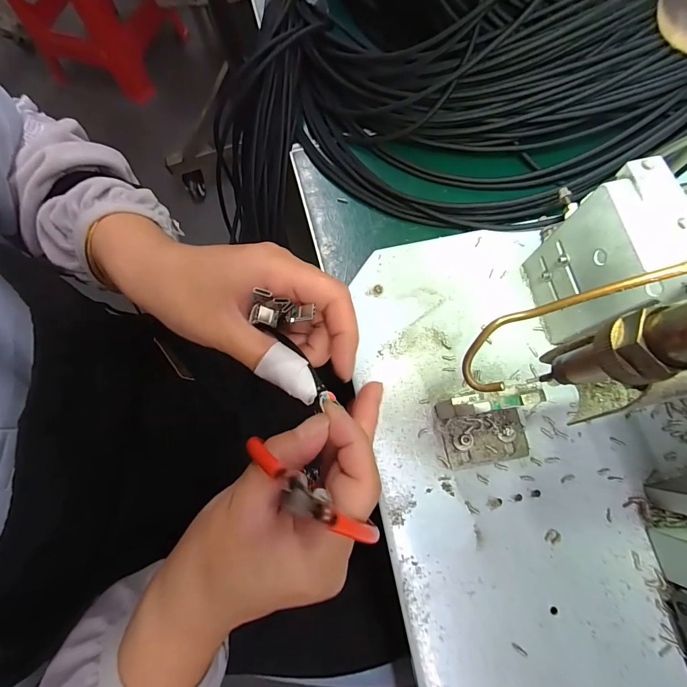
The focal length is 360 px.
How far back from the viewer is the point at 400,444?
224 millimetres

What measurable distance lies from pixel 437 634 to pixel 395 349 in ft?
0.53

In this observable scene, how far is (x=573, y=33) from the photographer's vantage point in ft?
0.74

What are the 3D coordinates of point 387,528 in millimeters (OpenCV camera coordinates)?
(26, 109, 211)

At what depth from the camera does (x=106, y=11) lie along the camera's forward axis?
1.29 meters

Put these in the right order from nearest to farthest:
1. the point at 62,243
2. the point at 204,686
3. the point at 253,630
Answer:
1. the point at 204,686
2. the point at 62,243
3. the point at 253,630

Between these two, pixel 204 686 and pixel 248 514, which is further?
pixel 204 686

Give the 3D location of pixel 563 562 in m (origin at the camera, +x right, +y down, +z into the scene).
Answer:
(0.126, 0.126, 0.206)

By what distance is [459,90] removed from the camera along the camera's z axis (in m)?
0.25

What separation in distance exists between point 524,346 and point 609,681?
18.6cm

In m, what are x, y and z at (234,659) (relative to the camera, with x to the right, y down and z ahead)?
(-0.120, 0.346, 0.393)

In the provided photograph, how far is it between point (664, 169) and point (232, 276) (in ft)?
0.68

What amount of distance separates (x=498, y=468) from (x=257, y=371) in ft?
0.52

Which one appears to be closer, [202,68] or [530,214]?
[530,214]

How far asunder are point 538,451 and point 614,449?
0.05 metres

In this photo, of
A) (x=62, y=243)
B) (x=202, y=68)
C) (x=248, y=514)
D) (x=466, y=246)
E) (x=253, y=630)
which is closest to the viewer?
(x=248, y=514)

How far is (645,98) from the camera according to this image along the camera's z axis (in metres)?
0.24

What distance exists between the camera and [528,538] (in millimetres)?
210

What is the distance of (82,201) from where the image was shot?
20.8cm

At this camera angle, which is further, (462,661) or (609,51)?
(609,51)

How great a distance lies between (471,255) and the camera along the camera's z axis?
256 mm

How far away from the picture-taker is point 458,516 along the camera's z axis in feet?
0.70

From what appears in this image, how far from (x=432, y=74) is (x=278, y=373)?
239mm
